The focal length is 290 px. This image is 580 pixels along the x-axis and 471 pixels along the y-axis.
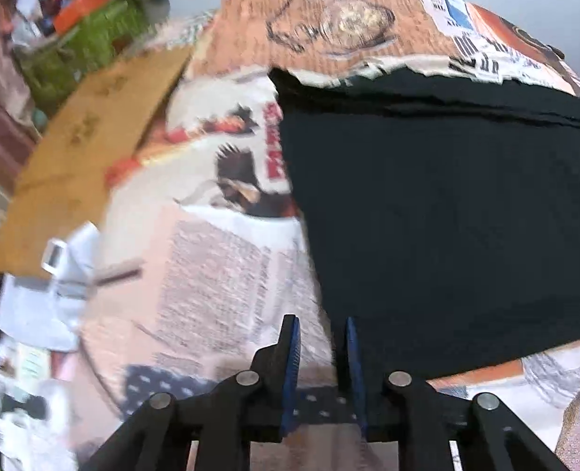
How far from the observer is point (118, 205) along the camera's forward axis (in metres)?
0.215

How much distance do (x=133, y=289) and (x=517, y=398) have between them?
23.9 centimetres

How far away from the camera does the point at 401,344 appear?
0.408 feet

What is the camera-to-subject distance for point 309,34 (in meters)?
0.402

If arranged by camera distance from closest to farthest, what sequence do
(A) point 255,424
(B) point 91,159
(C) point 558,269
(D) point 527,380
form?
(A) point 255,424
(D) point 527,380
(C) point 558,269
(B) point 91,159

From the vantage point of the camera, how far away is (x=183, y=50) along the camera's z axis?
1.594 ft

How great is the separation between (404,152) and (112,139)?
0.415 metres

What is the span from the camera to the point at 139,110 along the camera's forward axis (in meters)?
0.397

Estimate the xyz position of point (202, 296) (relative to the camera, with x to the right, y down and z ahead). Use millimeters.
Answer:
(-54, 37, 169)

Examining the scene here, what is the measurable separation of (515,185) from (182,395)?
256mm

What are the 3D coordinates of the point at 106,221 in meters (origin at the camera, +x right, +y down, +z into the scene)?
(-0.159, -0.014, 0.213)

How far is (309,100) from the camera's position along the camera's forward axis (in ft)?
0.723

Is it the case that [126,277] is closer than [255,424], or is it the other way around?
[255,424]

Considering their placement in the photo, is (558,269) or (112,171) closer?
(558,269)

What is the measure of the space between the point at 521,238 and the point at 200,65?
17.30 inches

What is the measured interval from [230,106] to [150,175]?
0.133m

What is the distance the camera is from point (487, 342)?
11.2 centimetres

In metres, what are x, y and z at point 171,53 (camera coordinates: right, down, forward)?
(-0.261, -0.383, 0.487)

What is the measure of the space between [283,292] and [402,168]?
111mm

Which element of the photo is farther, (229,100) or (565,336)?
(229,100)

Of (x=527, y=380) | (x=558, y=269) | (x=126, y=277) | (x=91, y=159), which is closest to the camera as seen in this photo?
(x=527, y=380)

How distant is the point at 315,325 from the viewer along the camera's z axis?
154mm

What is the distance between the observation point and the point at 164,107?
419mm
